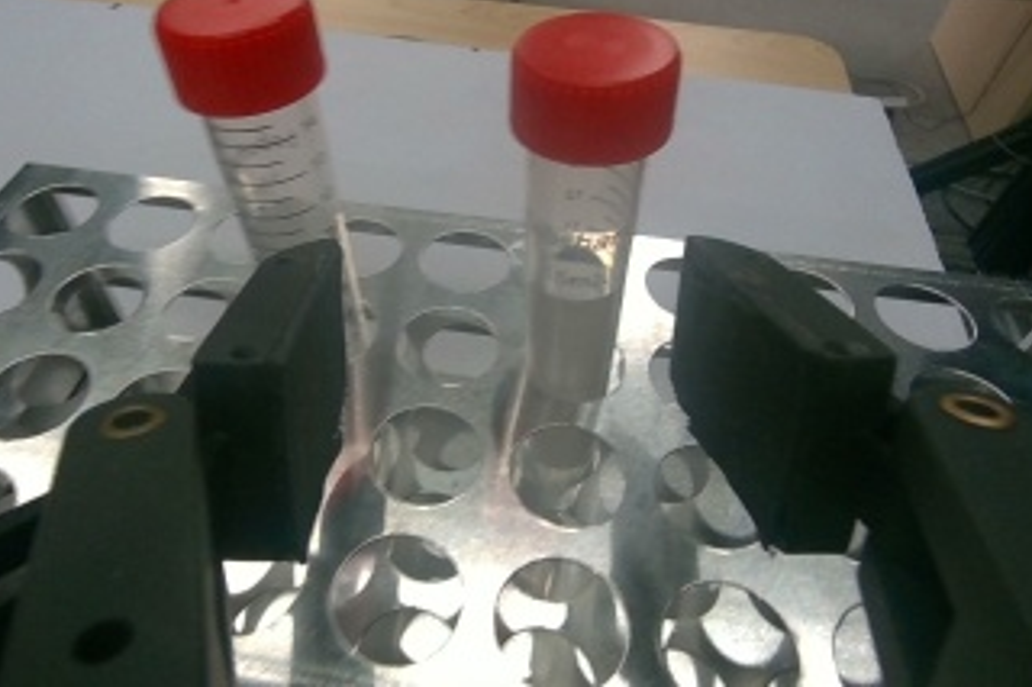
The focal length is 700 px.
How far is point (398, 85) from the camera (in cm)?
33.3
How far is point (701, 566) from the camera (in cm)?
10.3
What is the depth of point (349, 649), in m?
0.094
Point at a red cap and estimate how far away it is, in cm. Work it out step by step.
Pixel: (595, 59)
Edges: (511, 88), (675, 88)
Span in the image = 675 − 511 = 164 px
Real span ≈ 2.0 cm
Depth = focal length × real span ÷ span in the image = 700 × 2.0 ÷ 164 = 8.5 cm
